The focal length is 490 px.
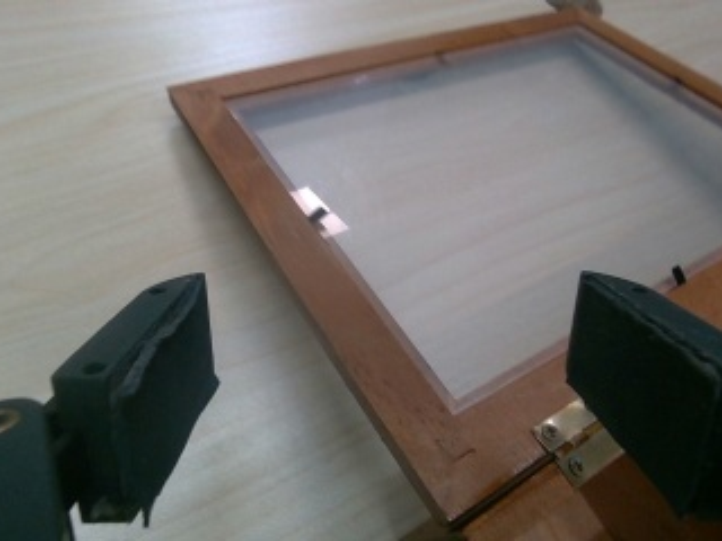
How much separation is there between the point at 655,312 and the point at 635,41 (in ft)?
0.974

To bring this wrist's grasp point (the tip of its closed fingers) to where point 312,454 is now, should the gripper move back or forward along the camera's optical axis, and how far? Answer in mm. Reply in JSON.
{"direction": "forward", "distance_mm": 42}

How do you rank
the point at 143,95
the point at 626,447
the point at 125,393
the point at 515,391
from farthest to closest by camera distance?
1. the point at 143,95
2. the point at 515,391
3. the point at 626,447
4. the point at 125,393

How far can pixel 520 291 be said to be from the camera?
0.207 m

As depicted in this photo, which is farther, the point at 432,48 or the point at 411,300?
the point at 432,48

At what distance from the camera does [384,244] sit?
205 mm

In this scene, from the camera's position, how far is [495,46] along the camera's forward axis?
11.40 inches

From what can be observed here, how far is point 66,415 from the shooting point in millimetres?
62

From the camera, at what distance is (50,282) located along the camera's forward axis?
0.546ft

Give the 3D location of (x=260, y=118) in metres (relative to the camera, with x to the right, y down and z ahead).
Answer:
(-0.047, -0.071, 0.227)

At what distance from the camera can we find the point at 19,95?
0.671ft

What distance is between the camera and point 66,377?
0.201ft

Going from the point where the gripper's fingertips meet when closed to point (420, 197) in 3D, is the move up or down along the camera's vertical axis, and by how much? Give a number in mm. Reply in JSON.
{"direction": "up", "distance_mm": 41}

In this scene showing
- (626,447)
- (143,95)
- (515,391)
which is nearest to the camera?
(626,447)

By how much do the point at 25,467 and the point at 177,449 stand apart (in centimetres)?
2.8

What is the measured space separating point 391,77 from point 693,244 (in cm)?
17.3

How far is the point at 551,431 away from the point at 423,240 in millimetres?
108

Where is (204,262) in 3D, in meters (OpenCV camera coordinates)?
(-0.059, -0.003, 0.183)

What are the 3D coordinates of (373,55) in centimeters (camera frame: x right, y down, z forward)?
(0.6, -11.4, 26.0)

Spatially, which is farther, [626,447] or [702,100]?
[702,100]

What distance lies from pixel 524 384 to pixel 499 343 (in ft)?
0.250

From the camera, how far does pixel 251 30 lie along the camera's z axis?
10.14 inches

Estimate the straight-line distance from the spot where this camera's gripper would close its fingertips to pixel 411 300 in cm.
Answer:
8.1

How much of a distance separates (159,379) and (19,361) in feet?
0.371

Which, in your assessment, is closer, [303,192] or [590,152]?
[303,192]

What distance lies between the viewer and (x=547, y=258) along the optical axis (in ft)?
0.720

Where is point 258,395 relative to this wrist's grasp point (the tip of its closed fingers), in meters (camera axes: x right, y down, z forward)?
(-0.040, 0.034, 0.048)
